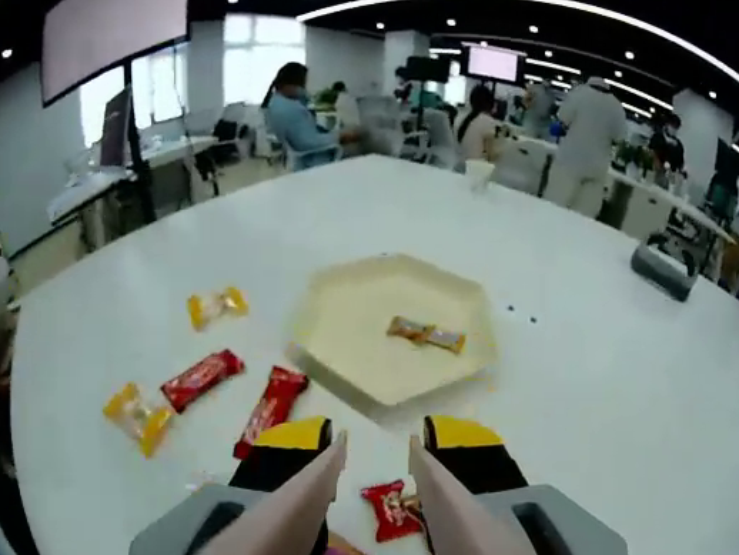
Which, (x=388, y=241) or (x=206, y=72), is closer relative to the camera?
(x=388, y=241)

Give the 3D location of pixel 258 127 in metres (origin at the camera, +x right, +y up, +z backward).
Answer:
(-1.774, 2.379, -4.162)

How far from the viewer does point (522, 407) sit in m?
0.234

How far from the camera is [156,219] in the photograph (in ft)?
2.602

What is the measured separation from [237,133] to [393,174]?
6.382 feet

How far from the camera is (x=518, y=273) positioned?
0.422 m

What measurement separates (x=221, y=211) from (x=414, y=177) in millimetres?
526

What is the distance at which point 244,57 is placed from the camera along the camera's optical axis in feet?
12.139

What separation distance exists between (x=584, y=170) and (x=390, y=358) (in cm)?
209.0

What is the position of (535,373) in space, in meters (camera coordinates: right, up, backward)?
(0.170, -0.099, -0.266)

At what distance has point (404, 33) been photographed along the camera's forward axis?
4581 millimetres

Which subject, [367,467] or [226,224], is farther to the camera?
[226,224]

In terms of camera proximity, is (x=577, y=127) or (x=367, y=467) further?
(x=577, y=127)

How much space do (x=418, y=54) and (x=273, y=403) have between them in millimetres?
6584

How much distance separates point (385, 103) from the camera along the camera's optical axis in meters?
2.242

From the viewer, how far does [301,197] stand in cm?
65.6

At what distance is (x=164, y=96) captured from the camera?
3108 mm

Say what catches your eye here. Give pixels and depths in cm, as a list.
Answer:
- white table (602, 395): 23.1 cm
- small red packet (388, 507): 16.0 cm
- cream hexagonal tray (345, 353): 28.5 cm
